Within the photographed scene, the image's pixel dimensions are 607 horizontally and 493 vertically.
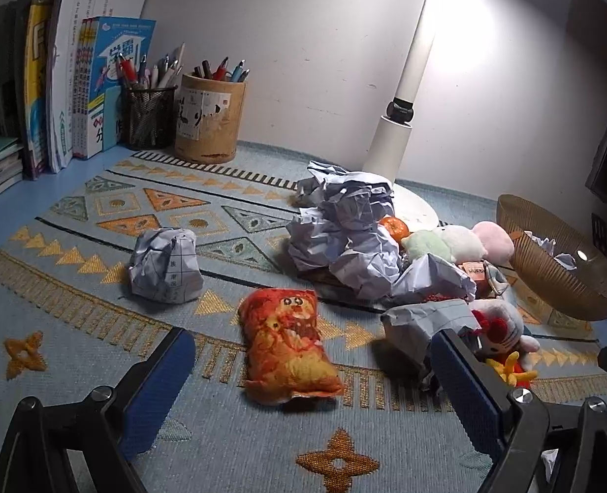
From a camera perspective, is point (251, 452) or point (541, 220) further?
point (541, 220)

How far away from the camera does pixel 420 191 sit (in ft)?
1.565

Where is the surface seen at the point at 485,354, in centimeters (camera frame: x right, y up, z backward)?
(12.8, -7.6, -17.5)

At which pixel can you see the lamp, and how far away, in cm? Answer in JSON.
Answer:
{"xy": [404, 114], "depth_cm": 35.5}

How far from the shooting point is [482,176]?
0.455m

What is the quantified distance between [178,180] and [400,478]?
0.371 metres

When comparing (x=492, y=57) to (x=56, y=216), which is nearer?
(x=56, y=216)

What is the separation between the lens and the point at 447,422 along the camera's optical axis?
0.518ft

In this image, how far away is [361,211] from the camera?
0.220 m

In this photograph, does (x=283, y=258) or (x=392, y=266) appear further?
(x=283, y=258)

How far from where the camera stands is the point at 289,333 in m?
0.172

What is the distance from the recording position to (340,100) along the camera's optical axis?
16.64 inches

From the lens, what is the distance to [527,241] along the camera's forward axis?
0.273 metres

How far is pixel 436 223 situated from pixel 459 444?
0.286 m

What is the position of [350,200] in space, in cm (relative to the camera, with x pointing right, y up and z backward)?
(3.5, 3.4, -22.1)

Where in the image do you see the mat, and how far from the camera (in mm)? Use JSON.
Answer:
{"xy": [225, 469], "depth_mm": 116}

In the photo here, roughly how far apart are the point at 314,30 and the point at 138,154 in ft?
1.052

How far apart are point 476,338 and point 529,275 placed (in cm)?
19.3

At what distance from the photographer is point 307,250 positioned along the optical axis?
23.7 centimetres
